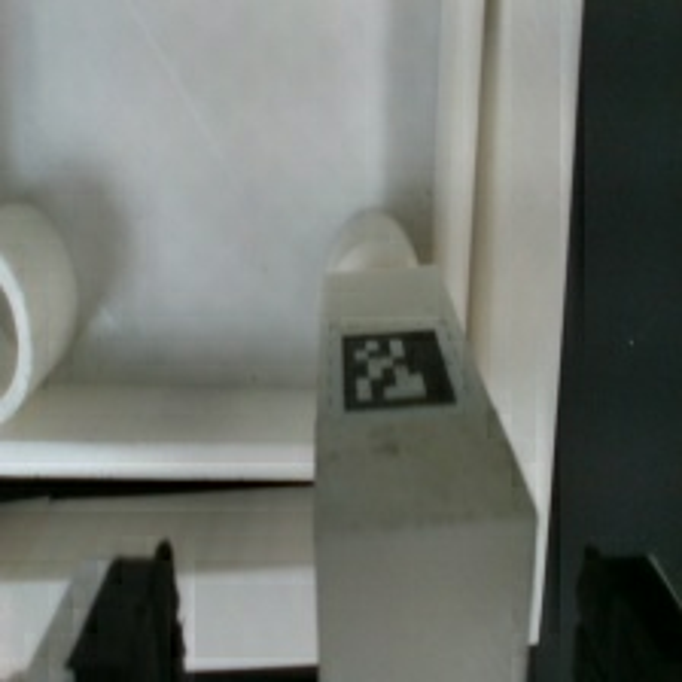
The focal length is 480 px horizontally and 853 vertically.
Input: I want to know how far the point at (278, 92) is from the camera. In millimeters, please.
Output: About 153 mm
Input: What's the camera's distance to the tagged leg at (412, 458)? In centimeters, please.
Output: About 7.6 cm
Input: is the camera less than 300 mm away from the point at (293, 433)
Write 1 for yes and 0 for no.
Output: 1
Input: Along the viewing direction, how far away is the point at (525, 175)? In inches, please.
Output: About 5.2 in
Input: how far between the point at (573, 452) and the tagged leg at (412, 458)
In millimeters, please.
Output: About 125 mm
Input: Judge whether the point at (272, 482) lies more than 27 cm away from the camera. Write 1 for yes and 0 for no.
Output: 0
